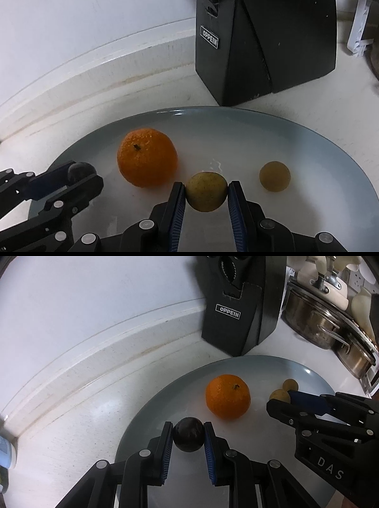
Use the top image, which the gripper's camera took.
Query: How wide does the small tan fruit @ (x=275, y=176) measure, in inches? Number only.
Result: 0.9
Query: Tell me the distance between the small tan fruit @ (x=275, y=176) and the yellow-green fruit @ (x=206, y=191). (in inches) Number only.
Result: 2.1
